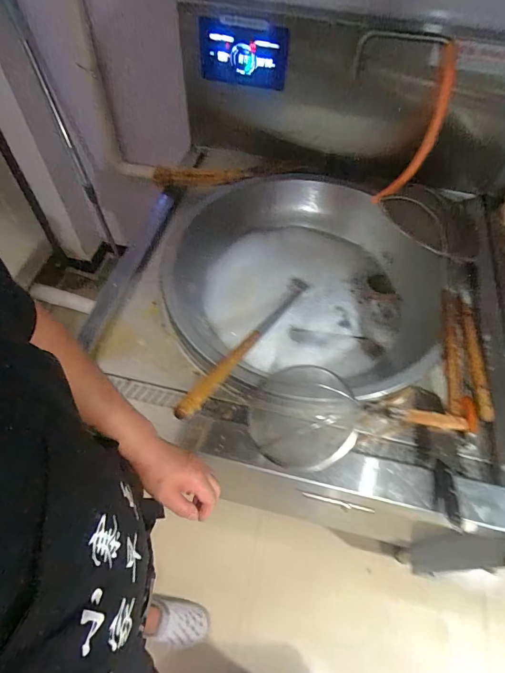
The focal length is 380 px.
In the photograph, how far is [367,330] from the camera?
108.5cm

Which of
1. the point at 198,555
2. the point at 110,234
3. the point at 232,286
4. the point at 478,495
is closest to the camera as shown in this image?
the point at 478,495

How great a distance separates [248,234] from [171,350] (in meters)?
0.534

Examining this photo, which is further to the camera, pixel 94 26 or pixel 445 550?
pixel 94 26

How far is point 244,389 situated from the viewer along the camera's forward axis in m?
0.853

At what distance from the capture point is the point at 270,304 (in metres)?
1.097

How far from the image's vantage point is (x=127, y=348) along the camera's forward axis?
3.092 feet

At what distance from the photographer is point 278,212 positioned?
3.862ft

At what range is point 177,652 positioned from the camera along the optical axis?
1.150 meters

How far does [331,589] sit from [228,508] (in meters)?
0.428

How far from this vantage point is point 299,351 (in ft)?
3.307

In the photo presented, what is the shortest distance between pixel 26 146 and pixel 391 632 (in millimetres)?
2134

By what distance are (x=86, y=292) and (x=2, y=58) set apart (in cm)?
91.4

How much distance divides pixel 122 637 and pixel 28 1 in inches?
61.63

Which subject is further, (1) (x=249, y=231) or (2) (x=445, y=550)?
(1) (x=249, y=231)

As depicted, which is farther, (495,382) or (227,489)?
(227,489)

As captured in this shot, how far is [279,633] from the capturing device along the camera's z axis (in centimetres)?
118.7

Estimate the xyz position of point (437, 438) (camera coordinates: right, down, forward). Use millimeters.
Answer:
(397, 218, 806)

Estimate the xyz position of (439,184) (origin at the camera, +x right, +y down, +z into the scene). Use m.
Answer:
(0.646, -0.527, 1.300)

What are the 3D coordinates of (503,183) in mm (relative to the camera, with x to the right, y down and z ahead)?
(801, -490, 1198)

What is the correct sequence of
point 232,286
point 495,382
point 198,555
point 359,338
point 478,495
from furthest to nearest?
point 198,555 > point 232,286 > point 359,338 > point 495,382 > point 478,495

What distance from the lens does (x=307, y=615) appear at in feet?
3.979

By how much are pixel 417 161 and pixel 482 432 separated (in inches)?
28.16
